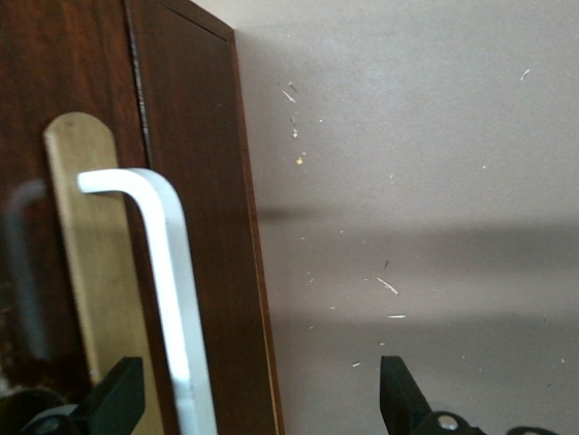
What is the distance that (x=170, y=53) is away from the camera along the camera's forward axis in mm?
199

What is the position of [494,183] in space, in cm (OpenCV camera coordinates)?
(12.3, -2.0, 23.9)

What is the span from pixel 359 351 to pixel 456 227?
0.357 feet

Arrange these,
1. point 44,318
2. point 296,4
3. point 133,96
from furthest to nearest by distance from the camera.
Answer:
point 296,4 > point 133,96 > point 44,318

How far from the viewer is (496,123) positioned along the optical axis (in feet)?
0.768

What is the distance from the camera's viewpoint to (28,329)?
0.382 ft

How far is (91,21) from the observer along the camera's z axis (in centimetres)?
15.0

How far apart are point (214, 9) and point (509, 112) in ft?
0.665

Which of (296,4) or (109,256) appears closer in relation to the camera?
(109,256)

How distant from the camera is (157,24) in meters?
0.190

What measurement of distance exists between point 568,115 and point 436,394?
0.192 metres

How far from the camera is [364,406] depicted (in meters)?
0.287

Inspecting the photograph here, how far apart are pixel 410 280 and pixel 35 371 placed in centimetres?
21.3

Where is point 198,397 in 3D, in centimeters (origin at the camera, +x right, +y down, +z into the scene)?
(-3.2, 6.4, 14.2)

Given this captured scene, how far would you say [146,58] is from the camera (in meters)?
0.180

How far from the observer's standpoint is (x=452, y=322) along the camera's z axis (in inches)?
10.24

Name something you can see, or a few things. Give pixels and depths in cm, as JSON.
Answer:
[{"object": "handle", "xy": [167, 307], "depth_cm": 13.5}]

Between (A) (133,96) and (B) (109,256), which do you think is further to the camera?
(A) (133,96)
